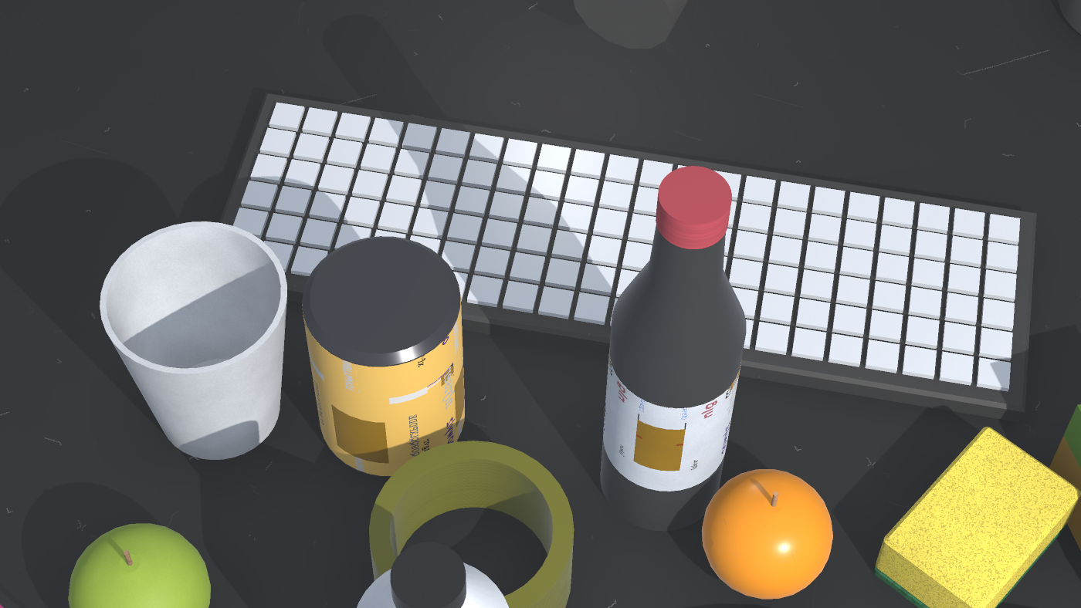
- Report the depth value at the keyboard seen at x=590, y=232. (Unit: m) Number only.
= 1.056
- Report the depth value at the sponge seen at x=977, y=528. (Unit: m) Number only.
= 0.931
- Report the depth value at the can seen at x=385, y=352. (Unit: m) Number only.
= 0.895
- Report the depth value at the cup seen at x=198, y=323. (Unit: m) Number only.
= 0.996
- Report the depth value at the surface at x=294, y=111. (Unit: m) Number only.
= 1.098
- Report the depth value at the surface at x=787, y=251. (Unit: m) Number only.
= 1.047
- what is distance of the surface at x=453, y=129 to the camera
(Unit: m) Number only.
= 1.096
